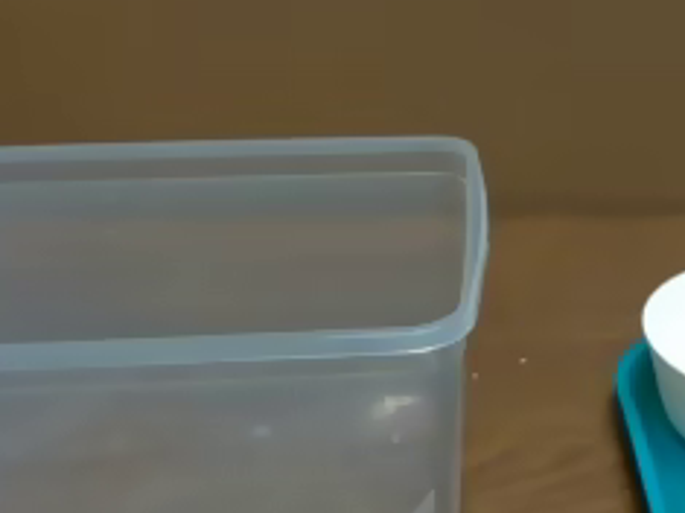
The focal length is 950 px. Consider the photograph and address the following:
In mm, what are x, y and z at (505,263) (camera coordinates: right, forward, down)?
(96, 553, 4)

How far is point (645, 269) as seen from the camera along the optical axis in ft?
1.726

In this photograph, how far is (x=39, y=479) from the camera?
1.105 feet

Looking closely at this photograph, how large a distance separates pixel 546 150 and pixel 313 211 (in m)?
0.201

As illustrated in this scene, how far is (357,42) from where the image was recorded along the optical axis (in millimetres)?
588

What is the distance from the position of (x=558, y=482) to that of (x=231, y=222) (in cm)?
19.5

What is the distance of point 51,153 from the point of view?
474 millimetres

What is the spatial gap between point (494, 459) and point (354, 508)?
81 millimetres

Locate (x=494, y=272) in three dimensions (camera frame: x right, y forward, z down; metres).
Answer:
(0.088, 0.544, 0.009)

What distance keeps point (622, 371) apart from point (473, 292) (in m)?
0.135

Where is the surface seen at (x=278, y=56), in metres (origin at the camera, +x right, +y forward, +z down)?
(-0.034, 0.603, -0.118)

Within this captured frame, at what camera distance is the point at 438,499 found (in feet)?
1.082

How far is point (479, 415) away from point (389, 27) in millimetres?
262

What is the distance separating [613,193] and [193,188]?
0.272m

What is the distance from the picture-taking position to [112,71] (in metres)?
0.630

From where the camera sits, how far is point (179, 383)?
0.996 feet

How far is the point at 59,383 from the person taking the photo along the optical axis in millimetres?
310

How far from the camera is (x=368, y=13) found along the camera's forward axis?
579mm
